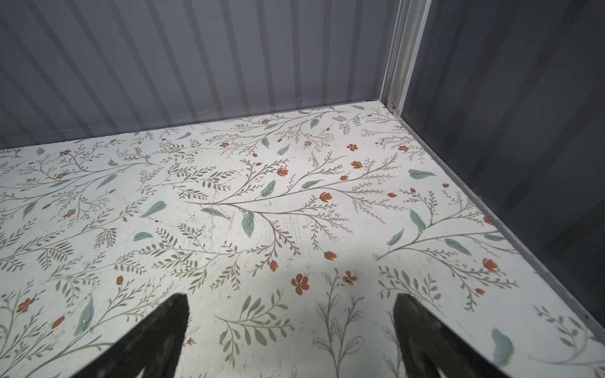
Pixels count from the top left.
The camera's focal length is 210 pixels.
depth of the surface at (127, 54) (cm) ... 37.2
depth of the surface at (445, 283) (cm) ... 18.6
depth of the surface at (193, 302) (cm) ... 19.2
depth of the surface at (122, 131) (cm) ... 45.7
